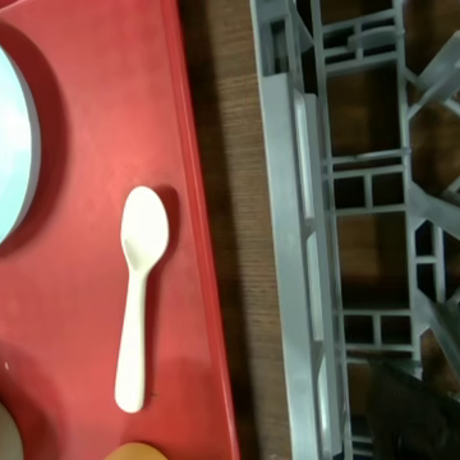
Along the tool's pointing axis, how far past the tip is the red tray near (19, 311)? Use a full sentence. Looking down the gripper's axis, the fingertips are behind the red tray by 19.8 centimeters.
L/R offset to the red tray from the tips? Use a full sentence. The horizontal offset in the image from the tool tip to the red tray is 12.5 centimeters left.
